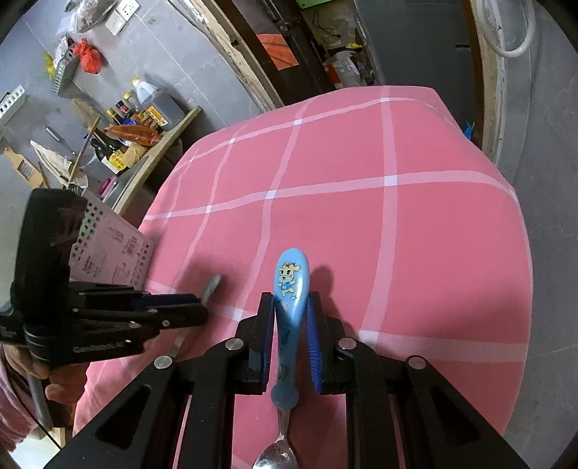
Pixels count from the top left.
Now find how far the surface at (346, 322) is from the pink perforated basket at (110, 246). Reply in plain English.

Measured point to point, the pink perforated basket at (110, 246) and the surface at (346, 322) are 27.8 centimeters apart.

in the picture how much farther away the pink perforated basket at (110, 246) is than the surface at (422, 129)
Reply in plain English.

From the viewpoint, the pink perforated basket at (110, 246) is farther than the surface at (422, 129) by approximately 7.9 centimeters.

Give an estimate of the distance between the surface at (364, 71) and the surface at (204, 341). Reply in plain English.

Between the surface at (364, 71) and the surface at (204, 341), the distance is 164.0 centimeters.

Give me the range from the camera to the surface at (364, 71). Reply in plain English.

From where the picture was taken, the surface at (364, 71) is about 119.0 centimeters away.

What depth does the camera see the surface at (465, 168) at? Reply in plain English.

The surface at (465, 168) sits 11.7 centimeters from the camera.

